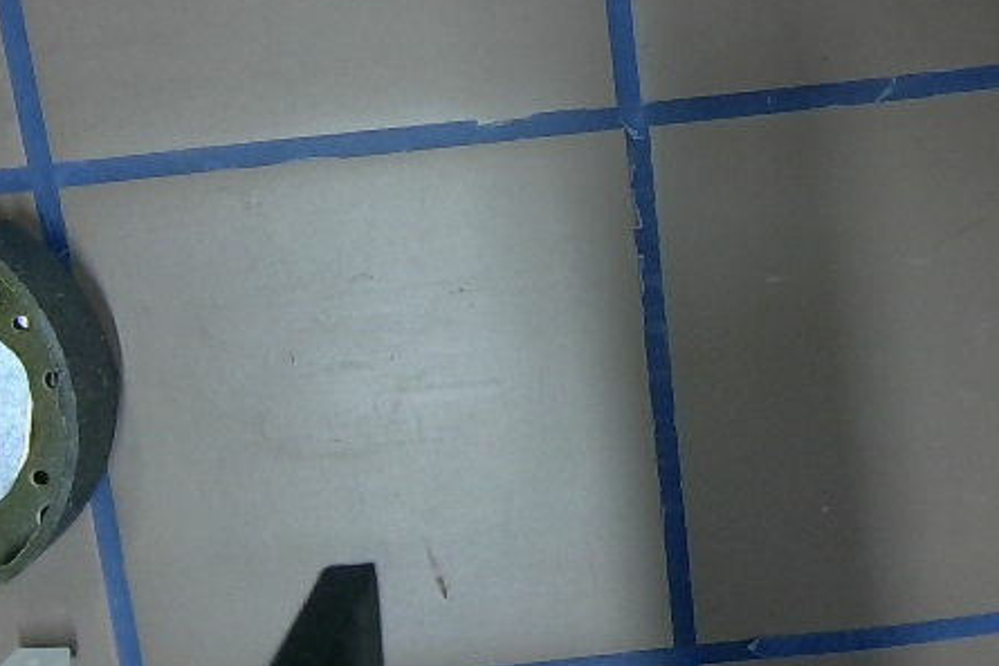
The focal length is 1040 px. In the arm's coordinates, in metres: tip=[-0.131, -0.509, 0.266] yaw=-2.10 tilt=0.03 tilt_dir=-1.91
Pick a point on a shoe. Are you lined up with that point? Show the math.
Shoe: at (28, 418)
Going straight down, the gripper lands at: (625, 275)
Gap right in the picture ≈ -0.246 m
Gap up in the picture ≈ -0.051 m
Picture right, in the arm's axes = (cos(yaw), sin(yaw)) = (cos(-2.10), sin(-2.10)) = (-0.505, -0.863)
Picture up, in the arm's axes = (-sin(yaw), cos(yaw)) = (0.863, -0.505)
Move = gap right × picture right + gap up × picture up = -0.246 × (-0.505, -0.863) + (-0.051) × (0.863, -0.505) = (0.080, 0.238) m
Goal = tip + move = (-0.131, -0.509) + (0.080, 0.238) = (-0.051, -0.271) m
Length of the move = √(0.080² + 0.238²) = 0.251 m
Lined up (within 0.02 m)? 0.251 ≥ 0.02, so no
